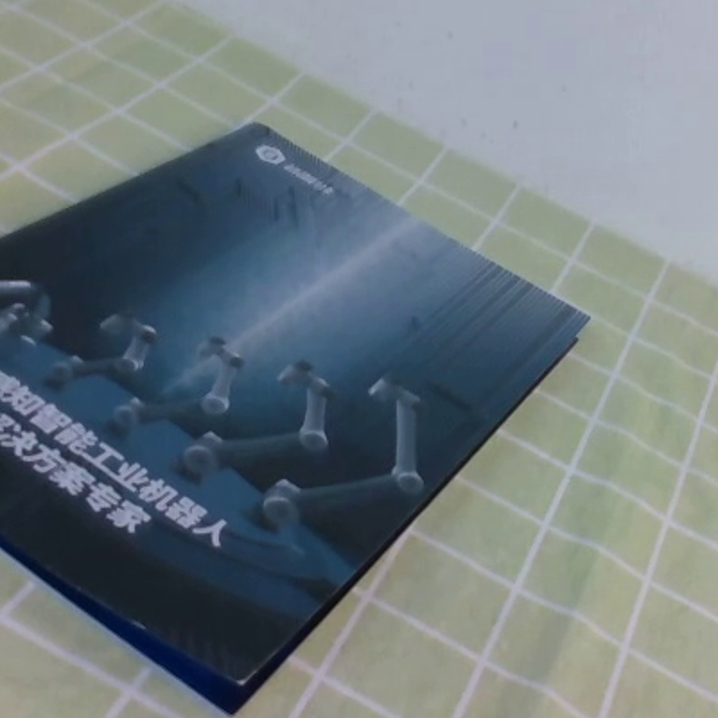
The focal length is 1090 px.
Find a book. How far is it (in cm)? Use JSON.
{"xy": [200, 386], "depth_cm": 43.8}
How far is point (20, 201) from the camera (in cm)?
48.0
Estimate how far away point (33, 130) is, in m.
0.52
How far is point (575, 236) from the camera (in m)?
0.63
